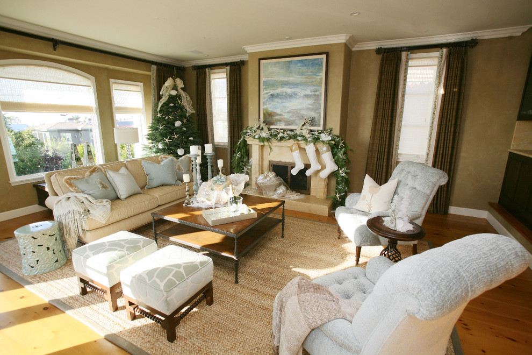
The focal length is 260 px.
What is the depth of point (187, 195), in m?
3.13
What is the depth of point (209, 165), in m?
3.24
